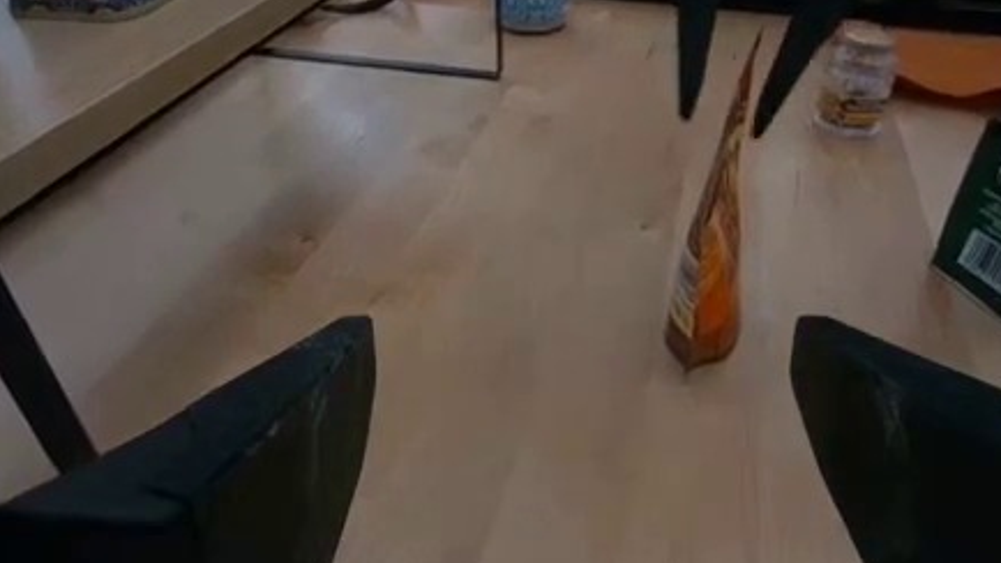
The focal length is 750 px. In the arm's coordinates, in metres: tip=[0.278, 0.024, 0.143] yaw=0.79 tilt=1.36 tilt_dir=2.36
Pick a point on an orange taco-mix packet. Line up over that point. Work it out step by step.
Orange taco-mix packet: pixel (713, 241)
Going straight down, the gripper lands: below the picture
Offset right in the picture ≈ 0.064 m
Offset up in the picture ≈ 0.152 m
Picture right, in the arm's axes = (cos(yaw), sin(yaw)) = (cos(0.79), sin(0.79)) = (0.704, 0.710)
Picture up, in the arm's axes = (-sin(yaw), cos(yaw)) = (-0.710, 0.704)
Move = offset right × picture right + offset up × picture up = 0.064 × (0.704, 0.710) + 0.152 × (-0.710, 0.704) = (-0.063, 0.152) m
Target = tip + move = (0.278, 0.024) + (-0.063, 0.152) = (0.215, 0.176) m
Length of the move = √((-0.063)² + 0.152²) = 0.165 m
Lined up before moving (within 0.02 m)? 0.165 ≥ 0.02, so no
